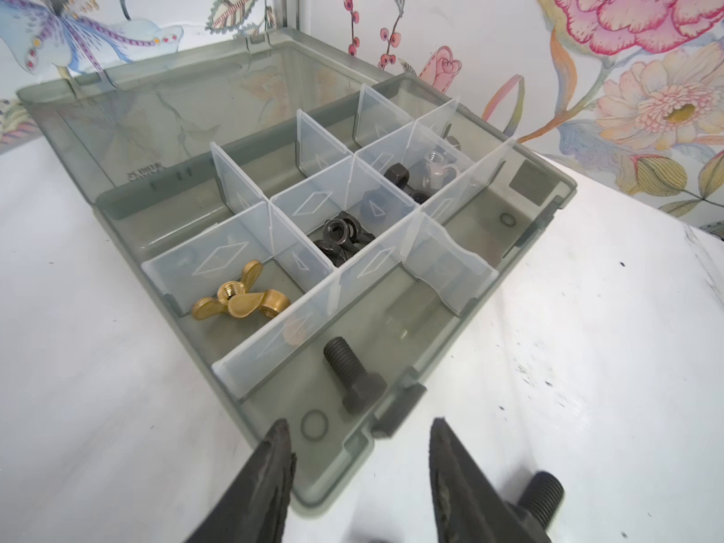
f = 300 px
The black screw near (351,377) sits seventeen centimetres from the camera.
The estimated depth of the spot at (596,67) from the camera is thirty-five centimetres.
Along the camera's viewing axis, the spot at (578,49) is thirty-five centimetres out.
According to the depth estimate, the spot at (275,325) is fourteen centimetres from the camera.
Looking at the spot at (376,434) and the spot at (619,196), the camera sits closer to the spot at (376,434).
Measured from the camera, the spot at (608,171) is forty-one centimetres away.
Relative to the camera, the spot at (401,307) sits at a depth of twenty-two centimetres.
